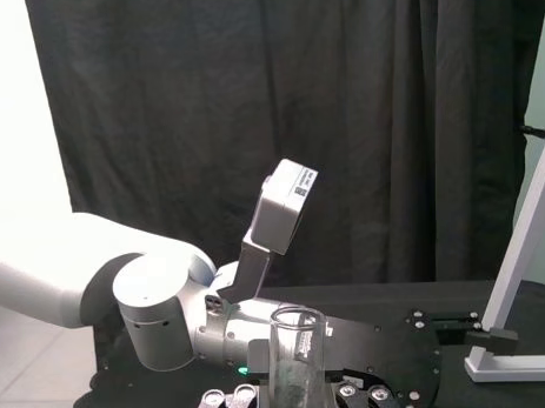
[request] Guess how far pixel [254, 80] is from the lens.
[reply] 114.6 cm
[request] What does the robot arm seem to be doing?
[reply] Handling a clear glass container
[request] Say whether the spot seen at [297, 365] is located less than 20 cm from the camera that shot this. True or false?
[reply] true
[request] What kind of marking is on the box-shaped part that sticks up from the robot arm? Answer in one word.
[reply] Label
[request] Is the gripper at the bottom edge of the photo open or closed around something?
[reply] Closed around something
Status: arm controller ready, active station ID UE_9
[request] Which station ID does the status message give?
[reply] UE_9
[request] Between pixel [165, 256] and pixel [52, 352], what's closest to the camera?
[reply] pixel [165, 256]
